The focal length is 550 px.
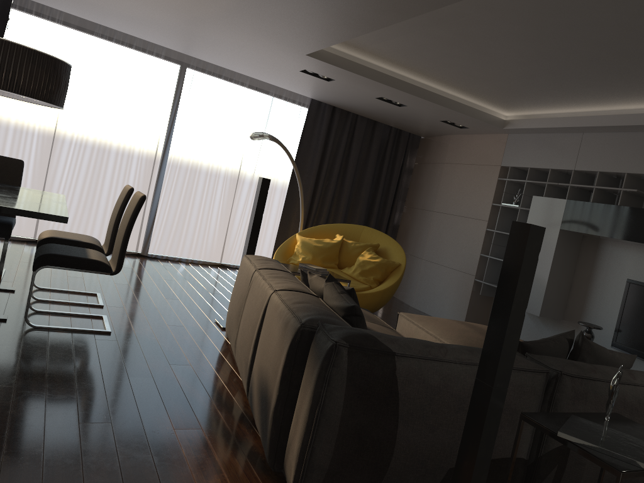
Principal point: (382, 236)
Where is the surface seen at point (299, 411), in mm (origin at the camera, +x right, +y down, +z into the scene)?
(-338, 707, 2227)

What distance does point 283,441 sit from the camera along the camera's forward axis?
7.79ft

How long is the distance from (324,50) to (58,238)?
2855 mm

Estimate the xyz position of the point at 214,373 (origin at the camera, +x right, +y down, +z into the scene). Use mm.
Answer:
(-1040, 852, 3419)

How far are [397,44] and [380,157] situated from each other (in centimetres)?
360

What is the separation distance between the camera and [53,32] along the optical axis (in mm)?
6010

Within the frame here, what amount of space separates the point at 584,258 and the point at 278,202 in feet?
13.8

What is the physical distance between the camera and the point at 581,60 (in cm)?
428

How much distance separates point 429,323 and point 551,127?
2.74 meters

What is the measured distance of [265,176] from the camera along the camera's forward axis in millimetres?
7732

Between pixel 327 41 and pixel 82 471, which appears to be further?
pixel 327 41

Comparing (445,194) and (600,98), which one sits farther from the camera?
(445,194)

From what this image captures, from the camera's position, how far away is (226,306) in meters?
5.31

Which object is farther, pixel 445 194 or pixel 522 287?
pixel 445 194

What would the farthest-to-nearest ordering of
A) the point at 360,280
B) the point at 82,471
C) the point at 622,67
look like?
the point at 360,280 > the point at 622,67 > the point at 82,471

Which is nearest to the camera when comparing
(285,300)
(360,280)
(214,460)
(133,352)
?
(214,460)

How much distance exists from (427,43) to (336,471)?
12.0 ft

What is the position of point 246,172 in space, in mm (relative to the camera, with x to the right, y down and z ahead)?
(-1871, -881, 7615)

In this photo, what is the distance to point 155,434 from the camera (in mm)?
2487

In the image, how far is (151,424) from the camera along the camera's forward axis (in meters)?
2.58

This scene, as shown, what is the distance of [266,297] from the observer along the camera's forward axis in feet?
10.0

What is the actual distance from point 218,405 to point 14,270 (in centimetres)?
307

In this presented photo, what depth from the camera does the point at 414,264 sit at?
8054 mm
